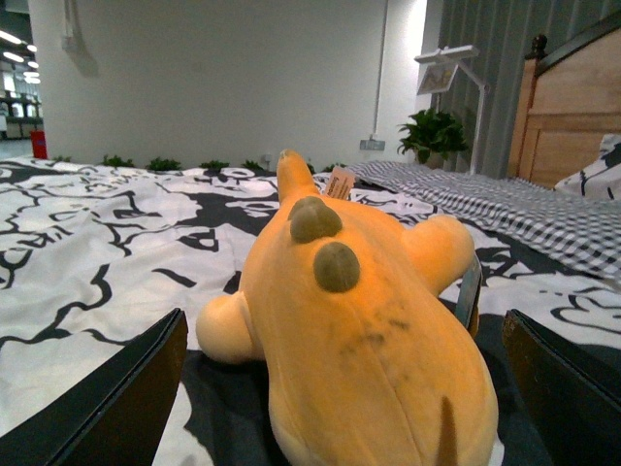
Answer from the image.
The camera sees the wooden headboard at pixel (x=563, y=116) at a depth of one hundred fifty-four centimetres.
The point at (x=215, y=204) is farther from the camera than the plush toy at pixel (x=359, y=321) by sixty-five centimetres.
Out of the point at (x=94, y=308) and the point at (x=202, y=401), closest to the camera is the point at (x=202, y=401).
